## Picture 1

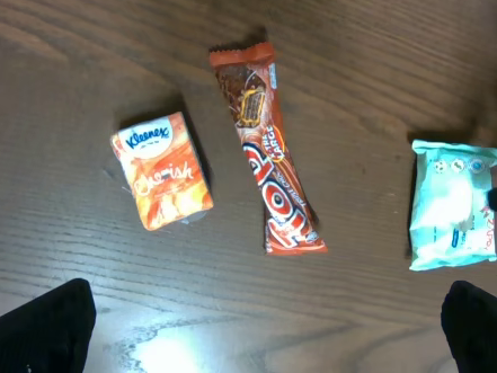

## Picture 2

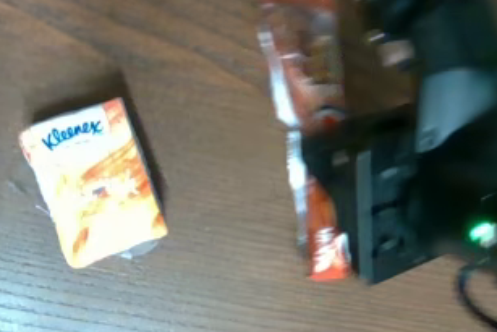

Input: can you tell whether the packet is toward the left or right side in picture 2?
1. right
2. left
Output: 2
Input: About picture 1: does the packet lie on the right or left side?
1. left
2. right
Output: 2
